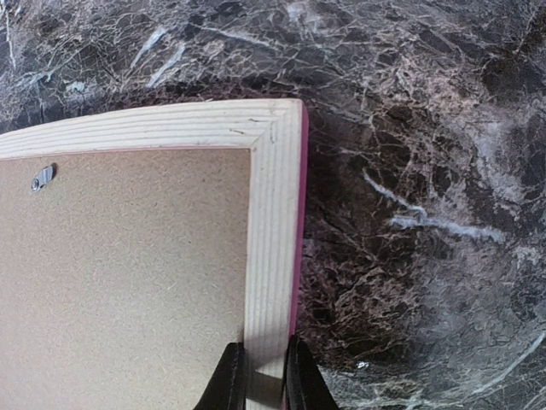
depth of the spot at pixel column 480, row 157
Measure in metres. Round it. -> 0.08 metres
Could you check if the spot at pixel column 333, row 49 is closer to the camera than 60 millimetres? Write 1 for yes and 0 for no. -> 0
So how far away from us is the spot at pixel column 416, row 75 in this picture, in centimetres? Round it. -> 9 centimetres
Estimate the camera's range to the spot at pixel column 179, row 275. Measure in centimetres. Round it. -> 10 centimetres
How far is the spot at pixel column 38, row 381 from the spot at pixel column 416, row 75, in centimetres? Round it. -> 27 centimetres
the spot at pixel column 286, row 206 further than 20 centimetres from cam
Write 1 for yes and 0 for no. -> 0
